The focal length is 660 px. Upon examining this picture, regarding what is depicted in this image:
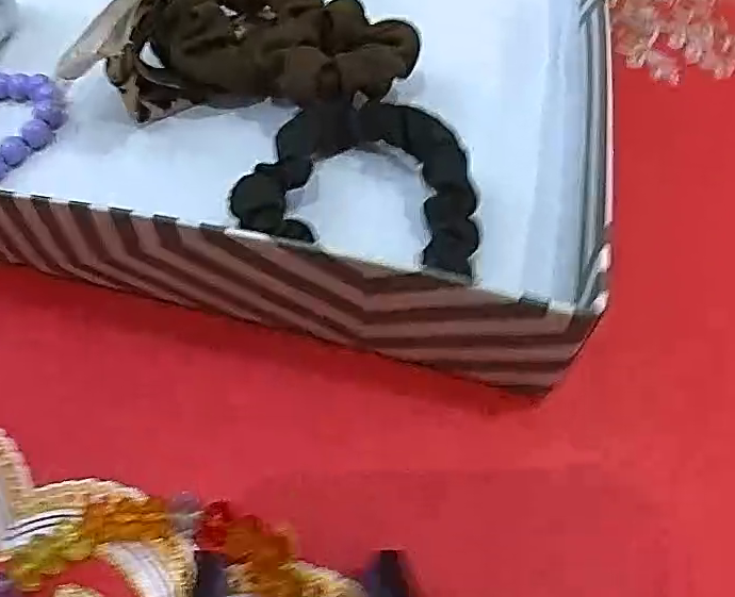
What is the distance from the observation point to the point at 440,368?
0.479ft

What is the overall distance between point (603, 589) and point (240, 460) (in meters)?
0.084

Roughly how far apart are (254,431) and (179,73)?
4.42 inches

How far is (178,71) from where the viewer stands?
0.184 meters

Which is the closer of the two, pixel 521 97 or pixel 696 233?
pixel 696 233

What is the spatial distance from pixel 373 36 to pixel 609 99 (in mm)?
69

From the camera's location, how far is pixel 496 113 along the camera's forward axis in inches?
7.79

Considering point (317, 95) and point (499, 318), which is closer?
point (499, 318)

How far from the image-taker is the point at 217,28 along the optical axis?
0.599 ft

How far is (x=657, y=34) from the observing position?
23.9 centimetres

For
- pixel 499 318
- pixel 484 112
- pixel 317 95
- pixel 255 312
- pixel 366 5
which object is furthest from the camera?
pixel 366 5

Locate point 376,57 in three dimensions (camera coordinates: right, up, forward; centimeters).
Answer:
(0.4, 6.8, 17.7)

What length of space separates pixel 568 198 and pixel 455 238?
0.123ft

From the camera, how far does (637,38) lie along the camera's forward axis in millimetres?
235

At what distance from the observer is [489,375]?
142 mm

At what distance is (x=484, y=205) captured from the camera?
176 mm

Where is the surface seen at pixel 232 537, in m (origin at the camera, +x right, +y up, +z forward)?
(-0.027, -0.049, 0.126)

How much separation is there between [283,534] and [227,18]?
150 millimetres

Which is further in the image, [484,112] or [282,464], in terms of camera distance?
[484,112]

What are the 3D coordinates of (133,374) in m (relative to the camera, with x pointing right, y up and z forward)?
(-0.055, -0.017, 0.146)

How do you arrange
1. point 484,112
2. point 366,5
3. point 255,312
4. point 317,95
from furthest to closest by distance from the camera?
point 366,5 → point 484,112 → point 317,95 → point 255,312

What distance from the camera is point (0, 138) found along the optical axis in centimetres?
19.1

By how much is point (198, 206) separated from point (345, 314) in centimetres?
6.1
